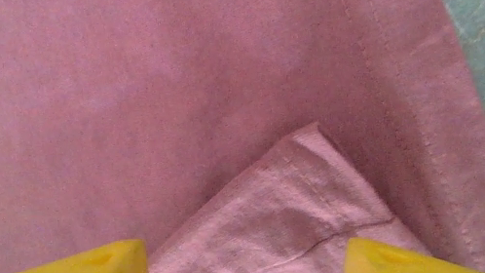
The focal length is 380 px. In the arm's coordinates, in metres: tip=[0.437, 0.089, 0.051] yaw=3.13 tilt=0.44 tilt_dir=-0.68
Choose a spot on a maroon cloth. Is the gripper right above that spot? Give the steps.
Maroon cloth: pixel (134, 33)
Spot straight below the gripper: (274, 212)
Gap right in the image ≈ -0.050 m
Gap up in the image ≈ 0.054 m
Image right, in the arm's axes = (cos(yaw), sin(yaw)) = (cos(3.13), sin(3.13)) = (-1.000, 0.012)
Image up, in the arm's axes = (-sin(yaw), cos(yaw)) = (-0.012, -1.000)
Move = gap right × image right + gap up × image up = -0.050 × (-1.000, 0.012) + 0.054 × (-0.012, -1.000) = (0.049, -0.055) m
New position = tip + move = (0.437, 0.089) + (0.049, -0.055) = (0.486, 0.034) m
Length of the move = √(0.049² + (-0.055)²) = 0.074 m
Lined up (within 0.02 m)? 0.074 ≥ 0.02, so no
